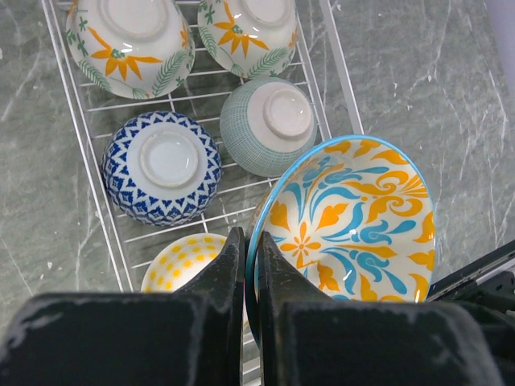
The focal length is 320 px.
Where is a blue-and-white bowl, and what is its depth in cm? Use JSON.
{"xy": [162, 164], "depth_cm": 26.6}
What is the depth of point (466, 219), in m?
0.528
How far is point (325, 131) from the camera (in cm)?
44.3
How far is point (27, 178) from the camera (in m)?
0.317
